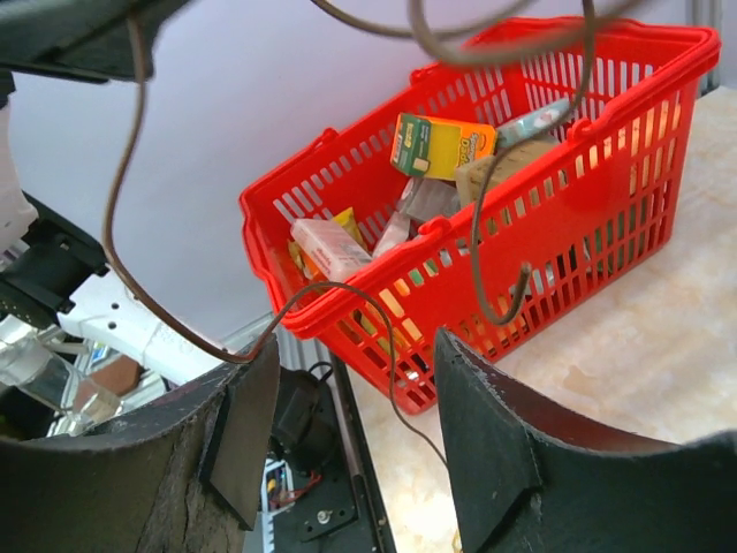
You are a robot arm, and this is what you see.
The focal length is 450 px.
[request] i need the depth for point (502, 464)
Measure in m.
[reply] 0.079 meters
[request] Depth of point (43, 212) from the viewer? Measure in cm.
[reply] 41.5 centimeters
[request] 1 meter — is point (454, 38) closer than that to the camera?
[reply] yes
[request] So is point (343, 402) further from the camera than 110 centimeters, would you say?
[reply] no
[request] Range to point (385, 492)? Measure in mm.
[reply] 485 millimeters
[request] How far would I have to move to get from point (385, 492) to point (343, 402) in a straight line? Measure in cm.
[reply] 13.7 centimeters
